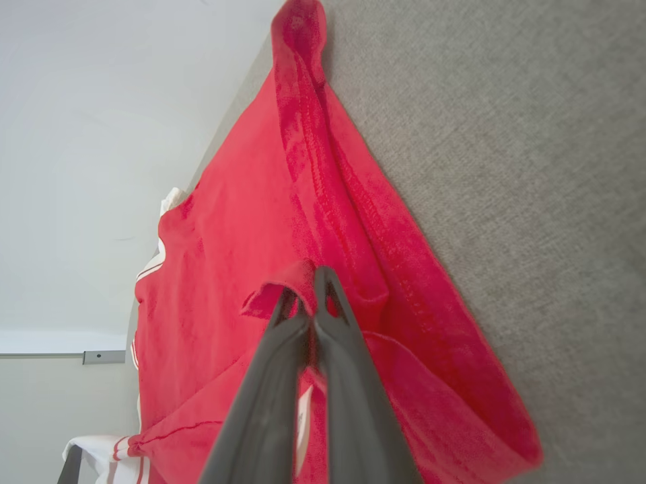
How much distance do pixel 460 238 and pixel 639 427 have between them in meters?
0.057

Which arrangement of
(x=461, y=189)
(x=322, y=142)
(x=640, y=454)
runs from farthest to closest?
(x=322, y=142) > (x=461, y=189) > (x=640, y=454)

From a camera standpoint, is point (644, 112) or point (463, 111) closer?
point (644, 112)

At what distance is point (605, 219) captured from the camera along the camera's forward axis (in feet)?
0.238

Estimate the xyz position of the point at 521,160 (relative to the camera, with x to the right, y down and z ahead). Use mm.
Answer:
(53, -22, 87)

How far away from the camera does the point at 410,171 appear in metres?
0.116

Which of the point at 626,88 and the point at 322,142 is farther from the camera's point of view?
the point at 322,142

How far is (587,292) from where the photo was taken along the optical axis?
2.90 inches

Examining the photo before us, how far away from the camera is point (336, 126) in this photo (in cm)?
15.4

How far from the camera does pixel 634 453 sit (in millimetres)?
64

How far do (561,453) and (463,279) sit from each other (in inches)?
1.83

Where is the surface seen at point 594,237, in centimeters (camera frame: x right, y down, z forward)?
(6.2, -0.1, 7.4)

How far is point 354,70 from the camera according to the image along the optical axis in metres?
0.147

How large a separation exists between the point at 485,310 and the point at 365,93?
0.325ft

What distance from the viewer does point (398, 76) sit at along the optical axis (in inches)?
4.89

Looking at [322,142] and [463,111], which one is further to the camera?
[322,142]

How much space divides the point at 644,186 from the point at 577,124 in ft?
0.069

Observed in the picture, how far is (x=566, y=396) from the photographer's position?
0.245 ft

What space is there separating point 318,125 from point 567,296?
0.123 metres

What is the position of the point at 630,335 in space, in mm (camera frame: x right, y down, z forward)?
(65, 20, 67)

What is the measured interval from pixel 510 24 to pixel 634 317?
8.5 centimetres

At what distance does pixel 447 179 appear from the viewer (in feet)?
0.340

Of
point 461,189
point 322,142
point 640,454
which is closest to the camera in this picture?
point 640,454
